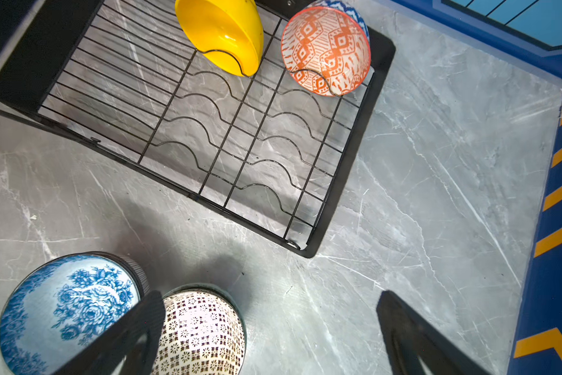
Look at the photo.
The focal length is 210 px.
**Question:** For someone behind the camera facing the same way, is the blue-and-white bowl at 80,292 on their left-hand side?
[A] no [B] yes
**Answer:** B

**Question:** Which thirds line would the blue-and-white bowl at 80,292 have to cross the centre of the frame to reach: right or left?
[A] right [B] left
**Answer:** A

